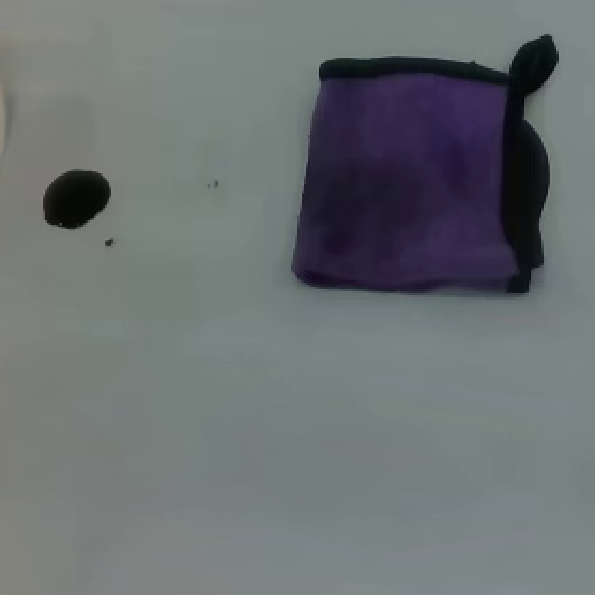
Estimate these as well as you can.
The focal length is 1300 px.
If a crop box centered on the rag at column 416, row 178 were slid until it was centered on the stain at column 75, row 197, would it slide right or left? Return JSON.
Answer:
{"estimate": "left"}
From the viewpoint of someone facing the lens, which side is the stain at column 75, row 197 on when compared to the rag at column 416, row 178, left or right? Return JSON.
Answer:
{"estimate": "right"}
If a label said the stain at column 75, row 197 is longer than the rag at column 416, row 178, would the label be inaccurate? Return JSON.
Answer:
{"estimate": "yes"}
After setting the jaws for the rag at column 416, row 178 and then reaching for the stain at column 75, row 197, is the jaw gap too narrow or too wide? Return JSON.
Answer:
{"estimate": "too wide"}
